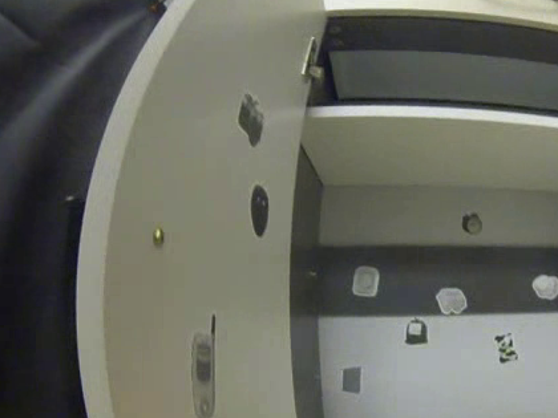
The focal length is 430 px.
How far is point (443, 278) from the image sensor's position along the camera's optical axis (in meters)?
0.57

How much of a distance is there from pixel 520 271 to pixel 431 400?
0.26 m

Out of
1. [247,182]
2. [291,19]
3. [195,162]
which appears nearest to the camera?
[195,162]

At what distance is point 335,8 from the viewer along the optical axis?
47.2 cm

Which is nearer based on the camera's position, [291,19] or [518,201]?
[291,19]

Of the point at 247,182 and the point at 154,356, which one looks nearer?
the point at 154,356

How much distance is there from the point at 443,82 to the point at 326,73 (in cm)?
18.6

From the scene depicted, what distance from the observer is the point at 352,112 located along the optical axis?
1.445ft

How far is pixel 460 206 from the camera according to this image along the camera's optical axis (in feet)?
1.95

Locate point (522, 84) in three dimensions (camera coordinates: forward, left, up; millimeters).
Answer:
(556, -341, 238)

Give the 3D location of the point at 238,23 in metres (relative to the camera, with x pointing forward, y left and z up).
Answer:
(0.236, 0.038, 0.125)

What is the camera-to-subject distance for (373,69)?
60.0 centimetres

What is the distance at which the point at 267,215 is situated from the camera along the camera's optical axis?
324mm

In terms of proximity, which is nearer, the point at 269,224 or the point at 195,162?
the point at 195,162

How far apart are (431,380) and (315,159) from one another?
0.39m

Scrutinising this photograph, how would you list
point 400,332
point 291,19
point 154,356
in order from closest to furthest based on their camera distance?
point 154,356 → point 291,19 → point 400,332

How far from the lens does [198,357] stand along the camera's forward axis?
19.5 centimetres

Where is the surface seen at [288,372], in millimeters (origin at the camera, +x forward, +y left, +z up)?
(350, -1, -158)

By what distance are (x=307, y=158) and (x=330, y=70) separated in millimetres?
169

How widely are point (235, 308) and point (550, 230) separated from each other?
527 mm

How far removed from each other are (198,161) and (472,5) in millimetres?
417

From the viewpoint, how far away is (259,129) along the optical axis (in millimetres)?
302

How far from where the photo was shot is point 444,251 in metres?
0.58
